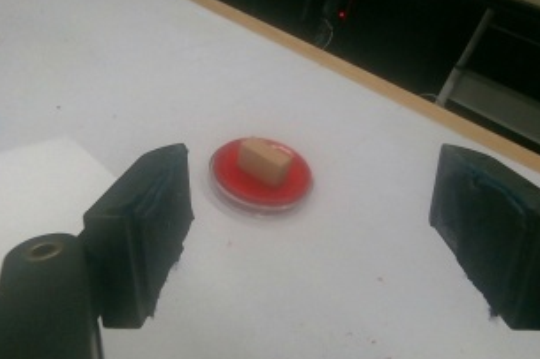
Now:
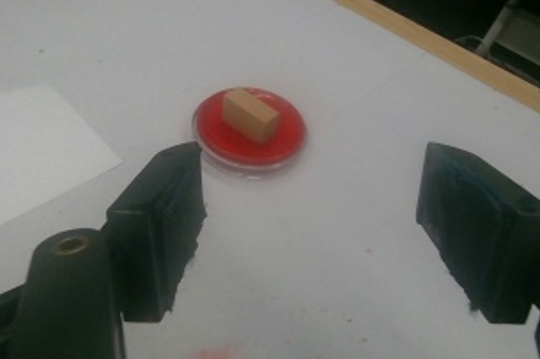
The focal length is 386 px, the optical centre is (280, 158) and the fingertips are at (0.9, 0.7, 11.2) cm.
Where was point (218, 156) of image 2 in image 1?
[236, 198]
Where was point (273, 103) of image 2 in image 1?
[283, 150]
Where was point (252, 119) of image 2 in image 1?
[267, 163]
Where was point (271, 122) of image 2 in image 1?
[285, 166]
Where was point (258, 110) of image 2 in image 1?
[273, 155]
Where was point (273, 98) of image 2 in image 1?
[281, 147]
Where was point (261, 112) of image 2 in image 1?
[275, 157]
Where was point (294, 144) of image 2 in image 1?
[303, 187]
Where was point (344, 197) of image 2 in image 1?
[352, 233]
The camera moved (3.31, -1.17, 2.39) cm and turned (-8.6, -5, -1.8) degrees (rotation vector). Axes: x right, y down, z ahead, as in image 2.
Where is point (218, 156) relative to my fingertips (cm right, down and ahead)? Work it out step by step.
Match in image 1: (236, 198)
Lens distortion: small
With the camera's turn undone = (236, 198) rotated by (8.6, 5, 1.8) degrees = (270, 139)
Disparity in x = 270 − 218 = 52 px
Pixels from centre = 270 − 280 = -10 px
Depth = (focal length × move right − pixels from centre × move ahead) ÷ disparity = (386 × 3.31 − (-10) × 2.39) ÷ 52 = (1277.66 − (-23.9)) ÷ 52 = 1301.56 ÷ 52 = 25.0 cm
Right of the camera = (x − centre x) × depth ÷ focal length = (218 − 280) × 25.0 ÷ 386 = -4.0 cm
Down from the camera = (y − centre y) × depth ÷ focal length = (156 − 158) × 25.0 ÷ 386 = -0.1 cm
From the fingertips = (right, down, depth) − fingertips = (-4.0, -0.1, 25.0) − (0.9, 0.7, 11.2) = (-4.9, -0.8, 13.8) cm
Between the fingers? no
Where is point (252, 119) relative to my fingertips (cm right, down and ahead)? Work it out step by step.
Match in image 1: (267, 163)
Lens distortion: small
With the camera's turn undone = (267, 163) rotated by (8.6, 5, 1.8) degrees = (302, 105)
Disparity in x = 302 − 252 = 50 px
Pixels from centre = 302 − 280 = 22 px
Depth = (focal length × move right − pixels from centre × move ahead) ÷ disparity = (386 × 3.31 − 22 × 2.39) ÷ 50 = (1277.66 − 52.58) ÷ 50 = 1225.08 ÷ 50 = 24.5 cm
Right of the camera = (x − centre x) × depth ÷ focal length = (252 − 280) × 24.5 ÷ 386 = -1.8 cm
Down from the camera = (y − centre y) × depth ÷ focal length = (119 − 158) × 24.5 ÷ 386 = -2.5 cm
From the fingertips = (right, down, depth) − fingertips = (-1.8, -2.5, 24.5) − (0.9, 0.7, 11.2) = (-2.7, -3.2, 13.3) cm
Between the fingers? no
